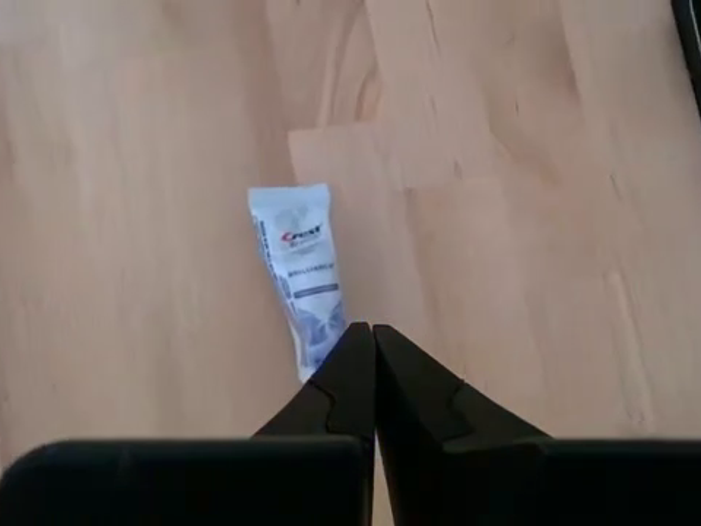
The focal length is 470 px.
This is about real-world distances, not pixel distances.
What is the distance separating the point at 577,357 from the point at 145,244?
0.643ft

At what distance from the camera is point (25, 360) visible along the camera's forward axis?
188 millimetres

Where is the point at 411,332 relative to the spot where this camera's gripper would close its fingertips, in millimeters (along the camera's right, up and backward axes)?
(21, -10, -97)

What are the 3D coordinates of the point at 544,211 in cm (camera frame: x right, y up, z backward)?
(8.8, 2.4, -21.9)

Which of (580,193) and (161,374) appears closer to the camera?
(161,374)

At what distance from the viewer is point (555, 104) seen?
22.5 cm

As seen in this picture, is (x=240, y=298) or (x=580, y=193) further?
(x=580, y=193)

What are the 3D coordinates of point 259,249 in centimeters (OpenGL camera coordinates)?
(-4.0, 0.6, -20.3)

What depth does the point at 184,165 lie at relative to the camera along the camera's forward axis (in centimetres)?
20.3

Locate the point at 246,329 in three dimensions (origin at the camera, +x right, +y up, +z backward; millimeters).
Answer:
(-45, -28, -199)

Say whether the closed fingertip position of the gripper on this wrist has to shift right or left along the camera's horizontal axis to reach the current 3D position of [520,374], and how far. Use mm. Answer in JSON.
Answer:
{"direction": "right", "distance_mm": 69}

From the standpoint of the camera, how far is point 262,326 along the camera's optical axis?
0.657 ft

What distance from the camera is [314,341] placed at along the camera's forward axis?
0.181m

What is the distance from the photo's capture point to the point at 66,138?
0.653ft

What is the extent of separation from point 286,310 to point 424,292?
63 millimetres

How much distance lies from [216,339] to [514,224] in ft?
0.463

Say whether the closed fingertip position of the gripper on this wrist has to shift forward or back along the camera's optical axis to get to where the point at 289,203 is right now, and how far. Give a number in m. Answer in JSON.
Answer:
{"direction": "forward", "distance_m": 0.083}

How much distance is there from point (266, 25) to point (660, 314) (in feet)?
0.731

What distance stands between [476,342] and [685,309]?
100 millimetres

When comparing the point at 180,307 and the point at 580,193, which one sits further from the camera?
the point at 580,193

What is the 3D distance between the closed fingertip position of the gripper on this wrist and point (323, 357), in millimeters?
75

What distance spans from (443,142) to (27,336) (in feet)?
0.650

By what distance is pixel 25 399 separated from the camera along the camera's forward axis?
0.187 m

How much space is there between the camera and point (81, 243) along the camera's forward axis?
195 millimetres

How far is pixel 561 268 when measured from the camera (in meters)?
0.217
